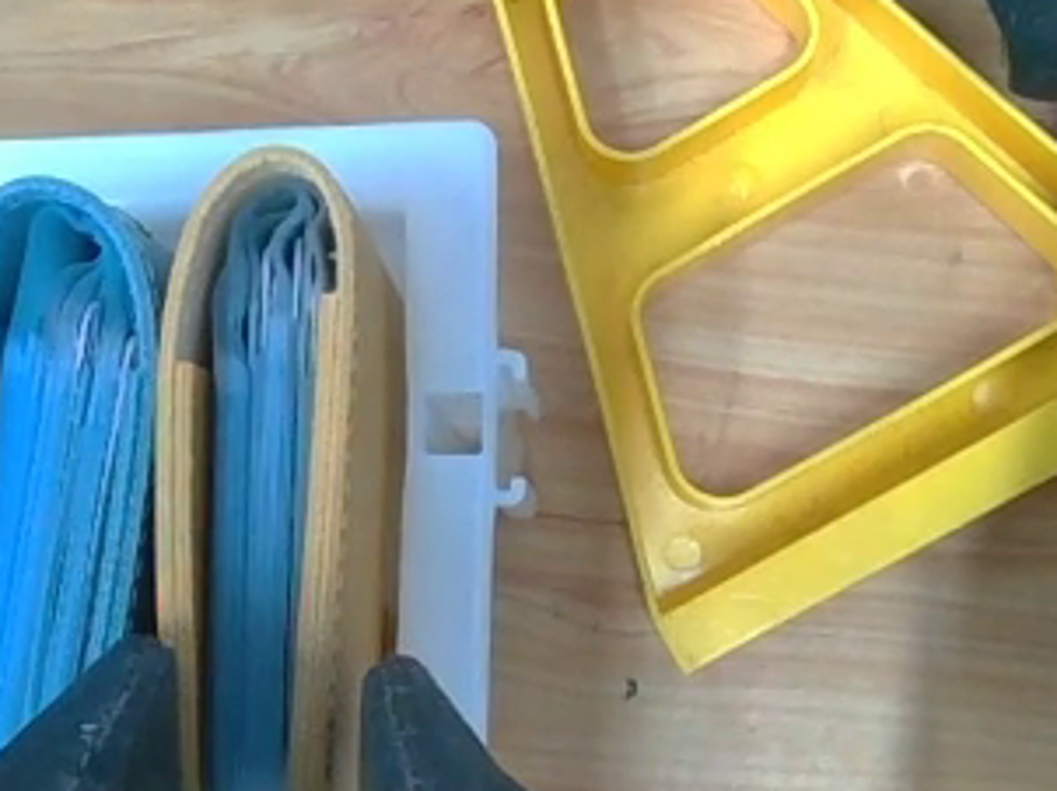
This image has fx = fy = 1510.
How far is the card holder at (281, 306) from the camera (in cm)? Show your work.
Physical span ≈ 2.5 cm
Edges: (160, 541), (395, 550)
Span in the image = √((395 - 160)² + (550 - 541)²) = 235 px
Distance from the camera = focal length · physical span / span in the image = 1510 · 2.5 / 235 = 16.1 cm
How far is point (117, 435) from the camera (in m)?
0.150
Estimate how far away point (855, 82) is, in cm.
23.7
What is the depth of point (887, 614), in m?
0.235
